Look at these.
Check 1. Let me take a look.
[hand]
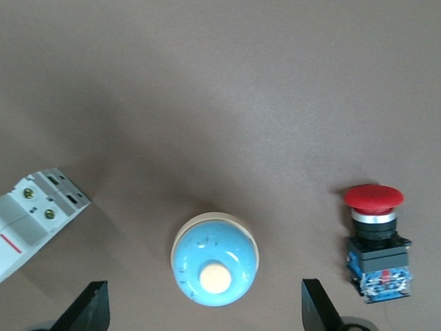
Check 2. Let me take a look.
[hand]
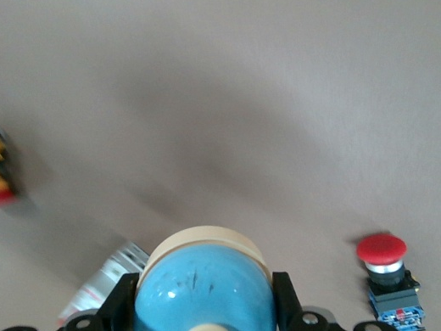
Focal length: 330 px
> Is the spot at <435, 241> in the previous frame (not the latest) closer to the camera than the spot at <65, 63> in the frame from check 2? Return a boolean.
true
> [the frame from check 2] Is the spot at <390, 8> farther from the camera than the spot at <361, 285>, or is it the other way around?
the spot at <361, 285>
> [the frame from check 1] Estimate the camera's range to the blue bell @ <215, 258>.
roughly 21.2 cm
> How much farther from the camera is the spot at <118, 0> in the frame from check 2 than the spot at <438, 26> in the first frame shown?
5.5 cm
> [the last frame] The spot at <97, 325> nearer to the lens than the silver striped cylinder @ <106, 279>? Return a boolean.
true
